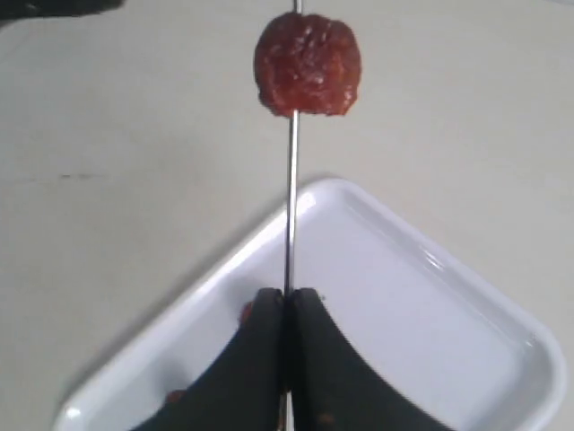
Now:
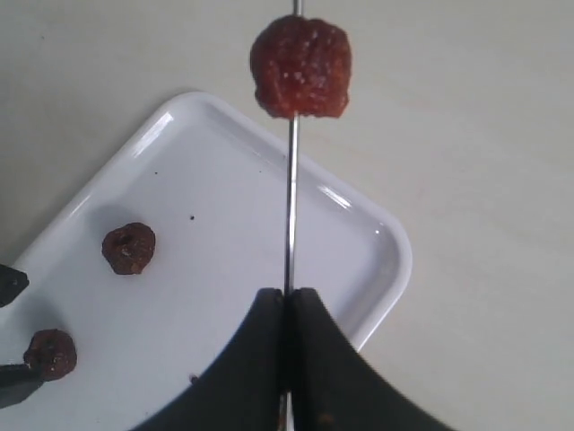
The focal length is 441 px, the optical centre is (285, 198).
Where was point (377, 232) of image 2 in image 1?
[528, 344]
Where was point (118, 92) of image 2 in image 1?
[261, 172]
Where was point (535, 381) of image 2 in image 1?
out of view
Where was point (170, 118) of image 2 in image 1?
[309, 200]
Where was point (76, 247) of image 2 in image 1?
[215, 313]
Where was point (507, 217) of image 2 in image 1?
out of view
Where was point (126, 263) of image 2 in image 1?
hidden
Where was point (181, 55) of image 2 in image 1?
[321, 142]
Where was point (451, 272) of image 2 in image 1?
out of view
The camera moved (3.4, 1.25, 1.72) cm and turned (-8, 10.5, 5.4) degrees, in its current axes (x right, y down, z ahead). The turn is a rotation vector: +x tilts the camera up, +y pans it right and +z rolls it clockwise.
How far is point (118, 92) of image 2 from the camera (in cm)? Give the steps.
Match in image 1: (261, 172)
Lens distortion: small
Without the rotation = (261, 172) rotated by (8, -10.5, -5.4) degrees = (171, 114)
Disparity in x = 171 − 118 = 53 px
Pixels from centre = 171 − 285 = -114 px
Depth = (focal length × move right − pixels from centre × move ahead) / disparity = (441 × 3.4 − (-114) × 1.72) / 53 = (1499.4 − (-196.08)) / 53 = 1695.48 / 53 = 32.0 cm
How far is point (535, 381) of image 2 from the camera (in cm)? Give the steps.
Match in image 1: out of view, so can't triangulate
Depth ≈ 19.5 cm
